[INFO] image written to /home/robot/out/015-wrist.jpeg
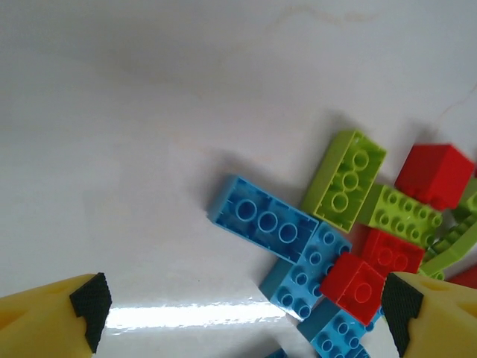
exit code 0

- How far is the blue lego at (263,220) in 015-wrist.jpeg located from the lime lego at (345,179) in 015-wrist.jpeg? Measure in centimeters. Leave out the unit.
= 7
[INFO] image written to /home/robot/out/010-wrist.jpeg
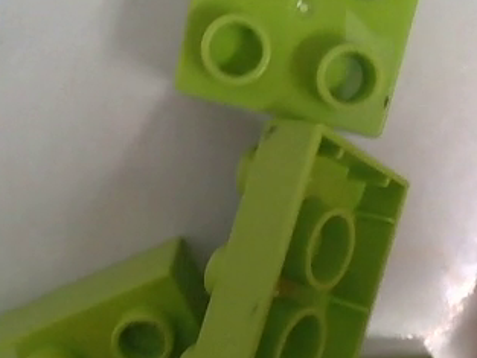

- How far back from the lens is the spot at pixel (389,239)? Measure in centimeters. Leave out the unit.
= 9
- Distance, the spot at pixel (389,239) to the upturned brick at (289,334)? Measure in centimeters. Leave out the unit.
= 2
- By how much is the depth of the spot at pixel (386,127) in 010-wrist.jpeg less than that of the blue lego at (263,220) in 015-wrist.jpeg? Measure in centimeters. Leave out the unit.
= 8
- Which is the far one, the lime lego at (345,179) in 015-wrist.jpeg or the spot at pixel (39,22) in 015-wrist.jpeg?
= lime lego at (345,179) in 015-wrist.jpeg
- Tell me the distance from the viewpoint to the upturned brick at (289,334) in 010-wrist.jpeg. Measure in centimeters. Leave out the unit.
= 9
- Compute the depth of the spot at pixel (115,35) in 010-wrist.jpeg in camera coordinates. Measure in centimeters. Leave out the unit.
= 10
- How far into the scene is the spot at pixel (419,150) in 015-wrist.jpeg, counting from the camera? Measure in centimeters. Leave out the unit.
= 23
